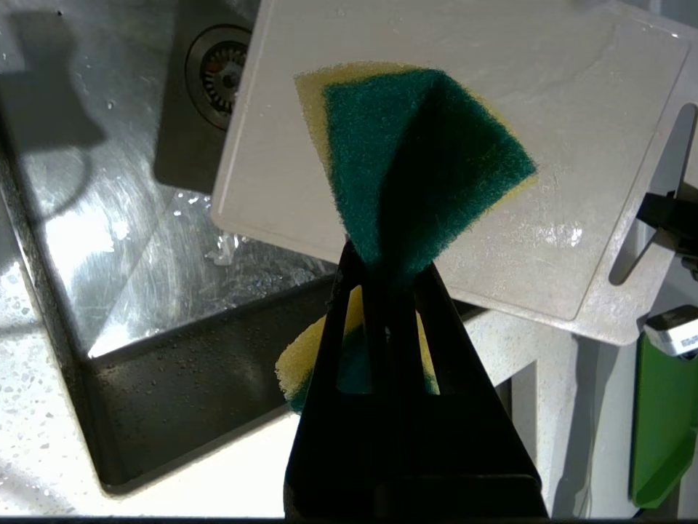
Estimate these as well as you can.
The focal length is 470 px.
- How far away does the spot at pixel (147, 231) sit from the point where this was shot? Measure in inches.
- 20 in
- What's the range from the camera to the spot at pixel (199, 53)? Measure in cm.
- 52 cm
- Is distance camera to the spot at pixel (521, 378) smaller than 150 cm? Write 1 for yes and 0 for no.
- 1
